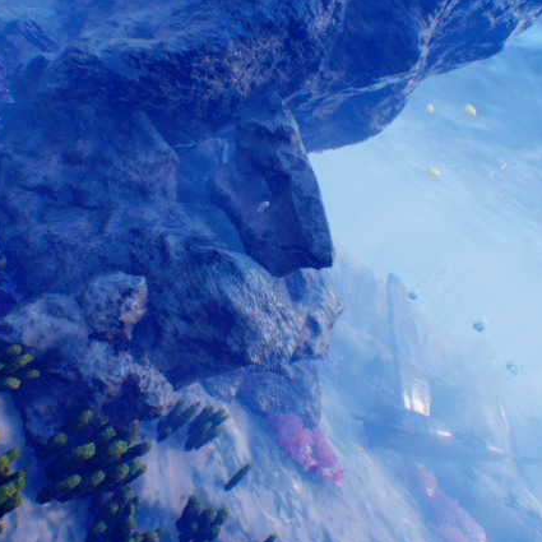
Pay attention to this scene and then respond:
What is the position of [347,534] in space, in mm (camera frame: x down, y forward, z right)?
(4889, 8380, 1444)

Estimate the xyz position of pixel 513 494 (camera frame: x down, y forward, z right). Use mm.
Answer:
(7728, 15506, 8564)

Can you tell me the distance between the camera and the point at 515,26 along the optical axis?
808 cm

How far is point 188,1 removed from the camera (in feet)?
22.6

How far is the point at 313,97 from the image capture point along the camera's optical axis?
795 centimetres

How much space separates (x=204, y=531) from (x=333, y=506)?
12.8 ft

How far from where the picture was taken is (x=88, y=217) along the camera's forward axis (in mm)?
6595

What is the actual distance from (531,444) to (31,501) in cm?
2448

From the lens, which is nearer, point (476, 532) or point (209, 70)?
point (209, 70)

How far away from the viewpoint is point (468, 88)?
17.8 meters

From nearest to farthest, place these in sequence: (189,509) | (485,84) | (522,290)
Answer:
(189,509) → (485,84) → (522,290)

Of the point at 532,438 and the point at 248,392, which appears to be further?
the point at 532,438

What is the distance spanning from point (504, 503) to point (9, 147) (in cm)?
1719

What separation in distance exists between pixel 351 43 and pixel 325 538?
29.2 ft

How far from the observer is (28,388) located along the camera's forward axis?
500cm

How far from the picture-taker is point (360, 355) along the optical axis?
17026 mm

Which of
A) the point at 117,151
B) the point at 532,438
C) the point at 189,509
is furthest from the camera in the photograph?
the point at 532,438

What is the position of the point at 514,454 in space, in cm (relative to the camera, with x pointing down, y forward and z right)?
(757, 1829, 1027)

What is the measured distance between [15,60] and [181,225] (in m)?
4.99

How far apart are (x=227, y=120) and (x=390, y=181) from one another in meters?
53.2

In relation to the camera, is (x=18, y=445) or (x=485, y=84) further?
(x=485, y=84)

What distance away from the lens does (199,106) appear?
6682 mm

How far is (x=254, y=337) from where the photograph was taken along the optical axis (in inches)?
258
